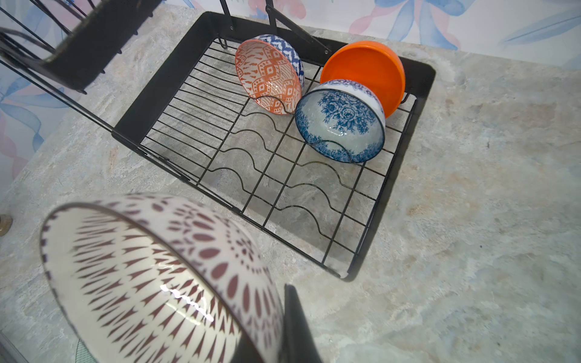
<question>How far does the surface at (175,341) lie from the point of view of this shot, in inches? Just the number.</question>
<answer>4.7</answer>
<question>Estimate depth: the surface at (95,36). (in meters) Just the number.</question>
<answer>0.110</answer>
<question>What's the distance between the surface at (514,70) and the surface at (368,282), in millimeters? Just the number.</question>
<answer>386</answer>
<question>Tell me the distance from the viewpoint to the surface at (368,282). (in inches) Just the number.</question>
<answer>10.4</answer>
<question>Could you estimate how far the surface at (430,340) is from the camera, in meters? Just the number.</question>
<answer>0.236</answer>
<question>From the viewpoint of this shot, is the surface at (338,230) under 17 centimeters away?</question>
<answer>no</answer>
